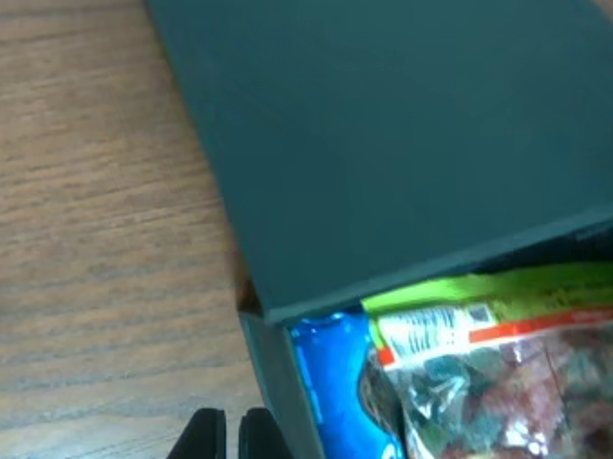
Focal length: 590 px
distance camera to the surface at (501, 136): 254 millimeters
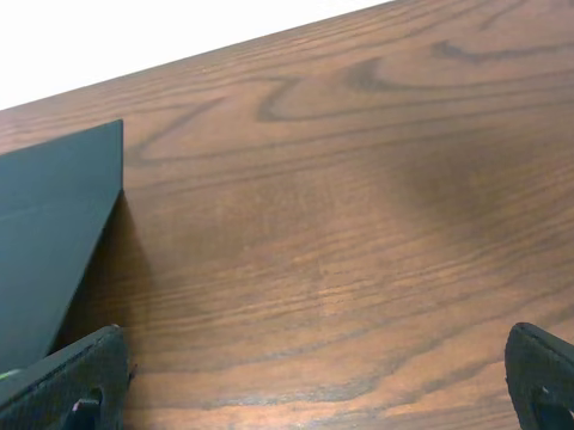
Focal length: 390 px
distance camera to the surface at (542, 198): 270 millimeters
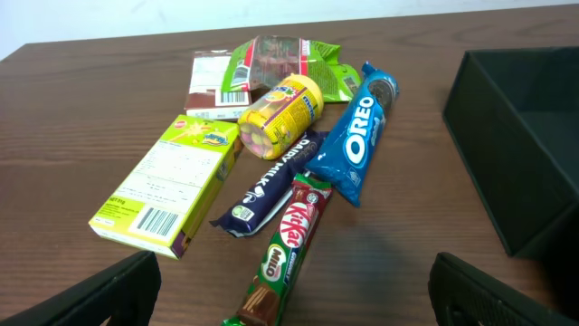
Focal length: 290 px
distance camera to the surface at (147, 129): 364 millimeters
